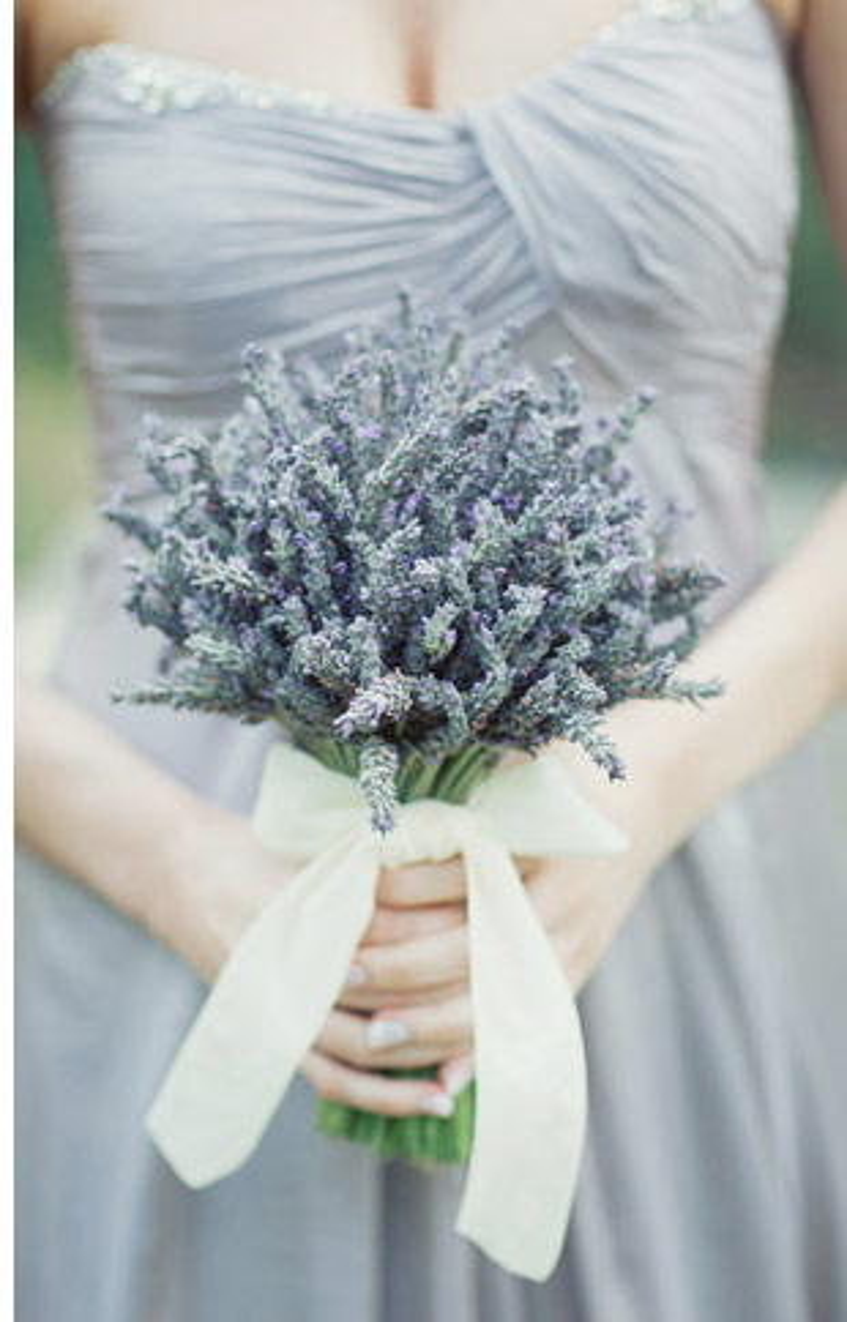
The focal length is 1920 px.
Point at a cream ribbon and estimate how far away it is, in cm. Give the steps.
Pixel: (326, 946)
Opposite edges: (348, 777), (506, 1268)
Apparent span = sqrt((506 - 348)^2 + (1268 - 777)^2) = 516 px
Physical span: about 20.9 cm
Depth = focal length * physical span / apparent span = 1920 * 20.9 / 516 = 77.8 cm
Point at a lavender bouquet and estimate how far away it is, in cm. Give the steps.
Pixel: (408, 583)
Opposite edges: (351, 337), (465, 1156)
Apparent span = sqrt((465 - 351)^2 + (1156 - 337)^2) = 827 px
Physical span: about 30.6 cm
Depth = focal length * physical span / apparent span = 1920 * 30.6 / 827 = 71.0 cm
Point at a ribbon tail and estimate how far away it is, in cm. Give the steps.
Pixel: (517, 1077)
Opposite edges: (501, 848), (534, 1279)
Apparent span = sqrt((534 - 501)^2 + (1279 - 848)^2) = 432 px
Physical span: about 17.3 cm
Depth = focal length * physical span / apparent span = 1920 * 17.3 / 432 = 76.9 cm
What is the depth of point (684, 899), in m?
0.950
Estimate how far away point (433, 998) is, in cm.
80.3
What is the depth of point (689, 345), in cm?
97.6
